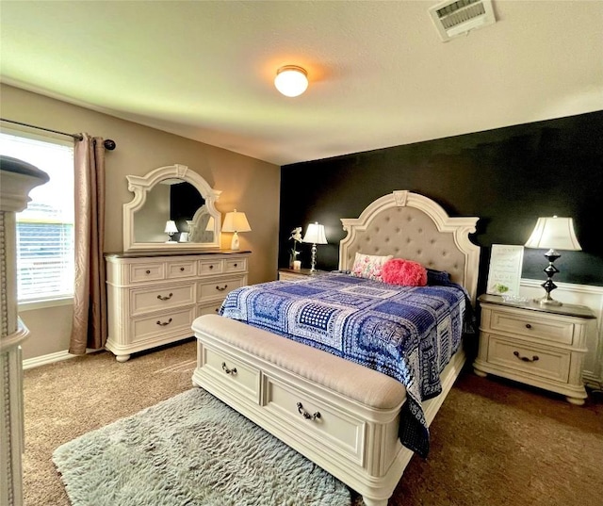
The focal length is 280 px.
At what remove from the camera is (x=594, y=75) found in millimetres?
1879

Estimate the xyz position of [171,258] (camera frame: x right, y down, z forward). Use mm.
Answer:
(-1359, 59, 2908)

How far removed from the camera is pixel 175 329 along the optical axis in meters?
3.01

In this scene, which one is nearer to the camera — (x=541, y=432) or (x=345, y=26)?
(x=345, y=26)

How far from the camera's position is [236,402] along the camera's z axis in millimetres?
1897

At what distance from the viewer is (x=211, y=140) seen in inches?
138

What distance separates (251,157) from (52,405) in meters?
3.48

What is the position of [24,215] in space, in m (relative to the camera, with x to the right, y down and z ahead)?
(-2.35, -0.32, 2.36)

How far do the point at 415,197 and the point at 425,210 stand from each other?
191 mm

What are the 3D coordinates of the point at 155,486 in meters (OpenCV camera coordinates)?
(-0.71, 1.15, 1.37)

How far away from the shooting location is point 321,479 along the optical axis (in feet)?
4.78

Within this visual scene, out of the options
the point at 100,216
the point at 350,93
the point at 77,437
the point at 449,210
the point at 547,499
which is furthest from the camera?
the point at 449,210

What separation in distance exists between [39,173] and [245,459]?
65.2 inches

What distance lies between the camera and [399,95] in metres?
2.23

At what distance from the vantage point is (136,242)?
9.89ft

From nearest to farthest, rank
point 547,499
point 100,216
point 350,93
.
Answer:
point 547,499 → point 350,93 → point 100,216

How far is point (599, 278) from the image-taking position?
2379 mm

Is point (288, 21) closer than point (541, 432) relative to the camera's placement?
Yes

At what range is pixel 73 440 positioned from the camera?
1.64 meters

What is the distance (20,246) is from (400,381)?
10.0 feet

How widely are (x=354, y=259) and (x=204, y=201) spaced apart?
2076mm

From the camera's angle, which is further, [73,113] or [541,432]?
[73,113]

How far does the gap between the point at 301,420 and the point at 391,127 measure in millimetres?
2772
